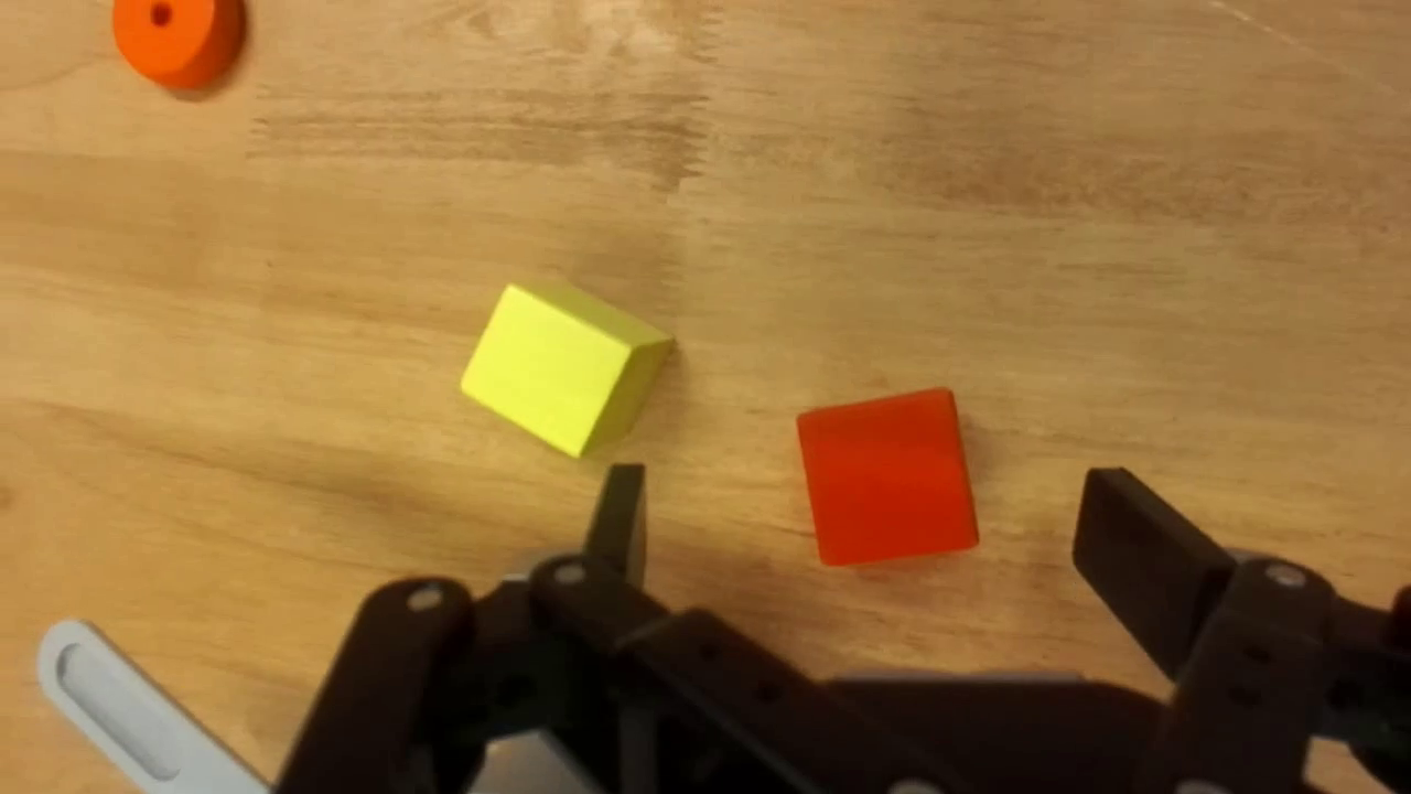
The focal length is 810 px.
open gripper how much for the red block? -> approx. 3.2 cm
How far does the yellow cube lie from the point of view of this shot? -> approx. 18.2 cm
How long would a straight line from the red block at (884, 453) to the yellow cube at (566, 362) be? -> approx. 7.3 cm
